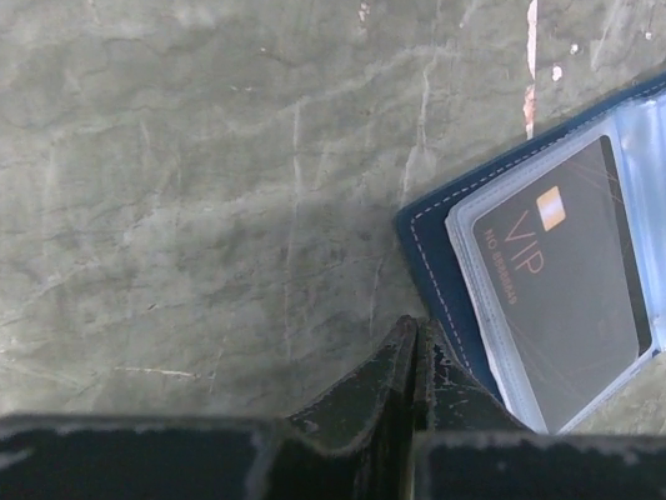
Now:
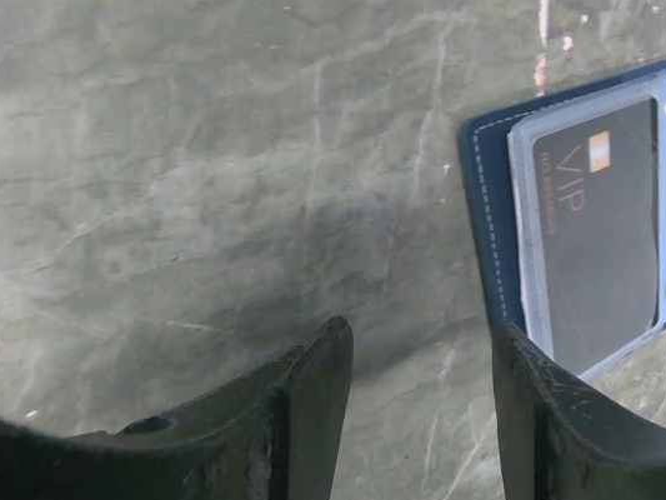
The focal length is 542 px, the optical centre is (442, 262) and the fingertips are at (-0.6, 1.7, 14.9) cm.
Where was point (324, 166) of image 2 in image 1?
[305, 208]
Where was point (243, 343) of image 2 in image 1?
[224, 388]
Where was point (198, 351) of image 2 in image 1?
[177, 398]
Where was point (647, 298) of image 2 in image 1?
[631, 329]
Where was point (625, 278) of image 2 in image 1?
[604, 317]
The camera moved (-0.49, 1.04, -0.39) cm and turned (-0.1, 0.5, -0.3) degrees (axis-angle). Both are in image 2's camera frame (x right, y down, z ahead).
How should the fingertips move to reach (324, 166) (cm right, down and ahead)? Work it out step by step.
Match in image 1: (305, 208)
Lens distortion: small
With the camera's turn undone = (305, 208) rotated by (0.1, -0.5, 0.3) degrees = (300, 206)
Shift in y = 206 - 166 = 40 px
Pixels from centre = 206 - 262 = -56 px
Depth = (focal length * move down - pixels from centre * move ahead) / shift = (542 * 1.04 - (-56) * (-0.39)) / 40 = (563.68 - 21.84) / 40 = 541.84 / 40 = 13.5 cm
Right of the camera = (x - centre x) * depth / focal length = (324 - 442) * 13.5 / 542 = -2.9 cm
Down from the camera = (y - centre y) * depth / focal length = (166 - 262) * 13.5 / 542 = -2.4 cm
From the fingertips = (right, down, depth) - fingertips = (-2.9, -2.4, 13.5) - (-0.6, 1.7, 14.9) = (-2.3, -4.1, -1.4) cm
Between the fingers? no
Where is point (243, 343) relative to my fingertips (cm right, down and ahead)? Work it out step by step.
Match in image 1: (224, 388)
Lens distortion: small
With the camera's turn undone = (224, 388) rotated by (0.1, -0.5, 0.3) degrees = (218, 386)
Shift in y = 386 - 343 = 43 px
Pixels from centre = 386 - 262 = 124 px
Depth = (focal length * move down - pixels from centre * move ahead) / shift = (542 * 1.04 - 124 * (-0.39)) / 43 = (563.68 - (-48.36)) / 43 = 612.04 / 43 = 14.2 cm
Right of the camera = (x - centre x) * depth / focal length = (243 - 442) * 14.2 / 542 = -5.2 cm
Down from the camera = (y - centre y) * depth / focal length = (343 - 262) * 14.2 / 542 = 2.1 cm
From the fingertips = (right, down, depth) - fingertips = (-5.2, 2.1, 14.2) - (-0.6, 1.7, 14.9) = (-4.6, 0.4, -0.7) cm
Between the fingers? maybe
